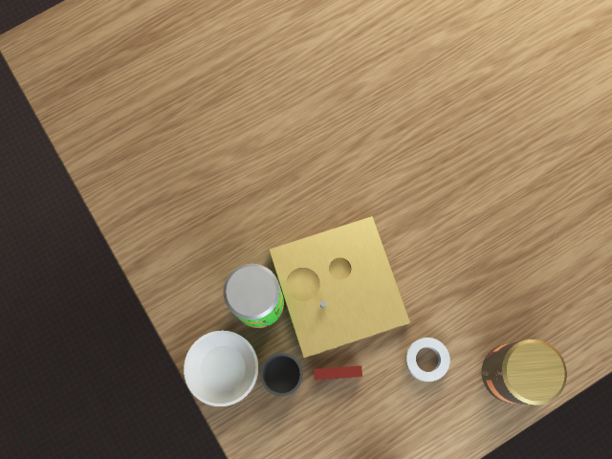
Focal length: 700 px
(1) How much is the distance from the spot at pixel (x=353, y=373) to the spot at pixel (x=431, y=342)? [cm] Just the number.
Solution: 10.8
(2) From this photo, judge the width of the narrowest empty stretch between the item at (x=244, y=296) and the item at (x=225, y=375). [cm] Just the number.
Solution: 1.6
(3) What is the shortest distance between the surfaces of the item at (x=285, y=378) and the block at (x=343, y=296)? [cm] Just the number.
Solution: 0.8
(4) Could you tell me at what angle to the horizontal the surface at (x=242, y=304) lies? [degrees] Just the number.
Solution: 0
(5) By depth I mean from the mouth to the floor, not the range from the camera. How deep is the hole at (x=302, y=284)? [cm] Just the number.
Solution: 0.7
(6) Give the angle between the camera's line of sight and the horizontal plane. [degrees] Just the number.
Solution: 77
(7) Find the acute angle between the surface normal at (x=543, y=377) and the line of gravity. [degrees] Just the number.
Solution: 0
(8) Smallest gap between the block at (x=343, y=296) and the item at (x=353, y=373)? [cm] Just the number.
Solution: 1.7
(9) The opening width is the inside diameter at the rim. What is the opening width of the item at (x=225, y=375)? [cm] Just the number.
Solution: 8.8
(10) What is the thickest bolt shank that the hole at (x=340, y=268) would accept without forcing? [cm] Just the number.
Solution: 2.9
